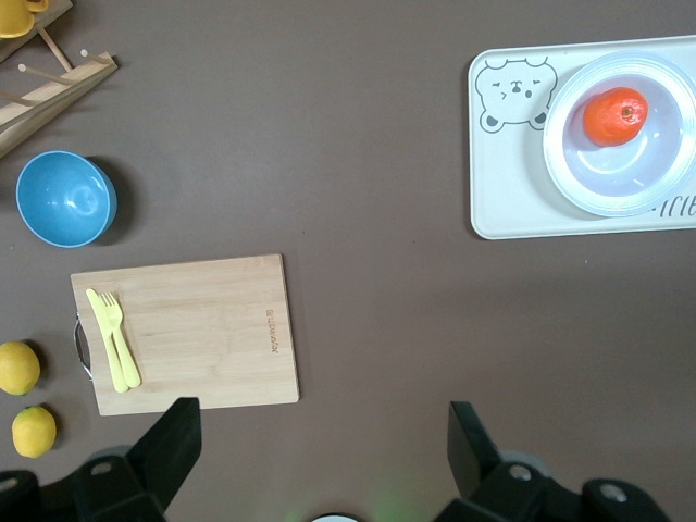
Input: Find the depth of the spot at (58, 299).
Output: ~66.6 centimetres
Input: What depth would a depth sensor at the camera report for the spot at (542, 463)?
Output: ~69.3 centimetres
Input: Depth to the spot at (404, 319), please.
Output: ~66.0 centimetres
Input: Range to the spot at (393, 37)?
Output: ~59.3 centimetres
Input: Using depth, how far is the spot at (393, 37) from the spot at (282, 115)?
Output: ~19.2 centimetres
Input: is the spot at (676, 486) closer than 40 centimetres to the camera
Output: no
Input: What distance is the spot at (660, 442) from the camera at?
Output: ~68.1 centimetres
